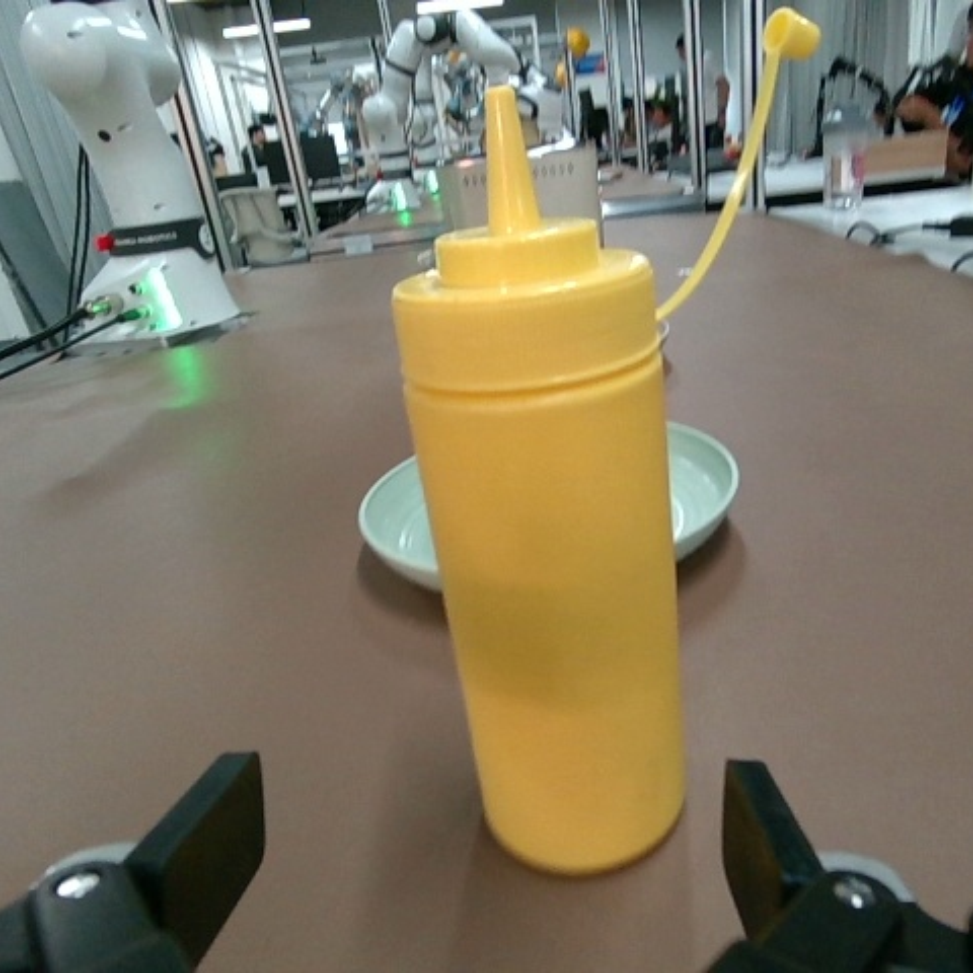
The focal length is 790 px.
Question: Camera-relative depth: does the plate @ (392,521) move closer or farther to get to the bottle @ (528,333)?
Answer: closer

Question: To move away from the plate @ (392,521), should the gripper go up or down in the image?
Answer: down

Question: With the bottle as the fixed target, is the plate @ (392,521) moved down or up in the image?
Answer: up

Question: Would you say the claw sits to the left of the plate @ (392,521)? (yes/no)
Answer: no

